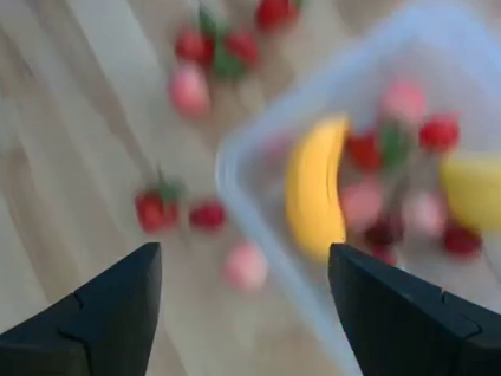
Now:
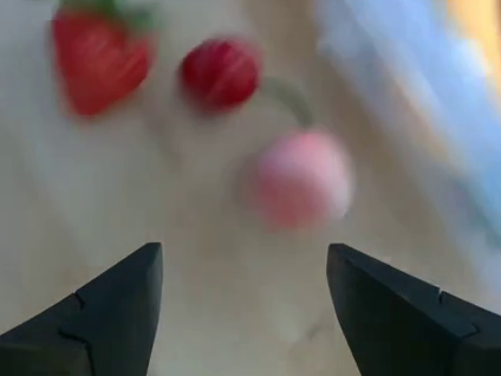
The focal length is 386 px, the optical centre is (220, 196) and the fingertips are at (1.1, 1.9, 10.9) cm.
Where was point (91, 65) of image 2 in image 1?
[150, 218]
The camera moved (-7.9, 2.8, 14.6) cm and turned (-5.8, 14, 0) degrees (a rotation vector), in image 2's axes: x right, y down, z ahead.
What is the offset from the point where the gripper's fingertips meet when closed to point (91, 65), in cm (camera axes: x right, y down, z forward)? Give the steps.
Same point in image 1: (150, 218)
Lens distortion: small
Without the rotation = (150, 218) rotated by (5.8, -14, 0) degrees = (46, 179)
Disparity in y = 179 - 65 = 114 px
Pixels from centre = 179 - 196 = -17 px
Depth = (focal length * move down - pixels from centre * move ahead) / disparity = (386 * 2.8 - (-17) * 14.6) / 114 = (1080.8 - (-248.2)) / 114 = 1329 / 114 = 11.7 cm
Right of the camera = (x - centre x) * depth / focal length = (91 - 220) * 11.7 / 386 = -3.9 cm
Down from the camera = (y - centre y) * depth / focal length = (65 - 196) * 11.7 / 386 = -4.0 cm
Offset = (right, down, depth) - fingertips = (-3.9, -4.0, 11.7) - (1.1, 1.9, 10.9) = (-5.0, -5.9, 0.8) cm
Between the fingers? no
